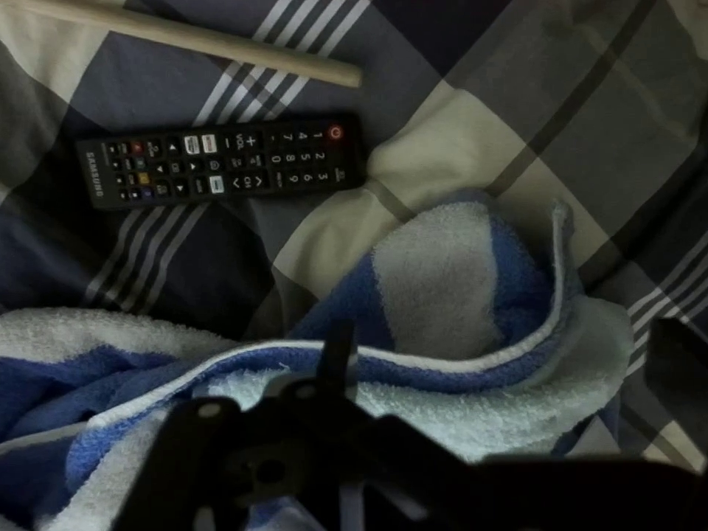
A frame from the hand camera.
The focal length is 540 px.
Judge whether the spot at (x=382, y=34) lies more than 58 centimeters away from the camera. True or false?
false

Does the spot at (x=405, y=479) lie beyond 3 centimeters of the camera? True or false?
true

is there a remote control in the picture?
yes, there is

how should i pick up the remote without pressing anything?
grip it by its long side edges

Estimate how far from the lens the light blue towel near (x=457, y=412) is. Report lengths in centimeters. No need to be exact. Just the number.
24

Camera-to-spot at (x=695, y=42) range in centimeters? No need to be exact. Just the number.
34

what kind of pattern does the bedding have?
it has a plaid pattern with dark and light blocks and sets of thin white stripes.

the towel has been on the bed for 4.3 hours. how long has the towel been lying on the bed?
the towel has been on the bed for 4.3 hours.

